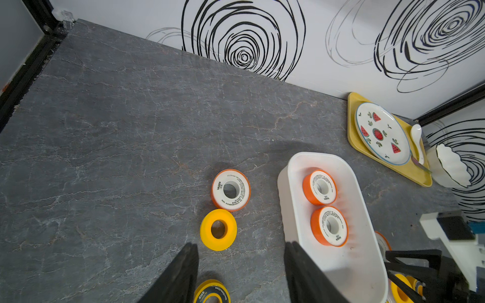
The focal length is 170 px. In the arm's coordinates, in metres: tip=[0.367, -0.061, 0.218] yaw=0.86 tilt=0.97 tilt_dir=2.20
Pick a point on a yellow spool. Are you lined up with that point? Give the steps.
Yellow spool: at (218, 229)
Where the gripper would land if lowered vertically: (199, 245)
Offset right in the image ≈ 0.030 m
Offset up in the image ≈ 0.022 m
Image right, in the arm's axes = (cos(yaw), sin(yaw)) = (cos(0.86), sin(0.86)) = (0.652, 0.758)
Image up, in the arm's axes = (-sin(yaw), cos(yaw)) = (-0.758, 0.652)
Move = offset right × image right + offset up × image up = 0.030 × (0.652, 0.758) + 0.022 × (-0.758, 0.652) = (0.003, 0.037) m
Target = tip + move = (0.367, -0.061) + (0.003, 0.037) = (0.370, -0.024) m
Length of the move = √(0.003² + 0.037²) = 0.037 m
Lined up (within 0.02 m)? 0.037 ≥ 0.02, so no
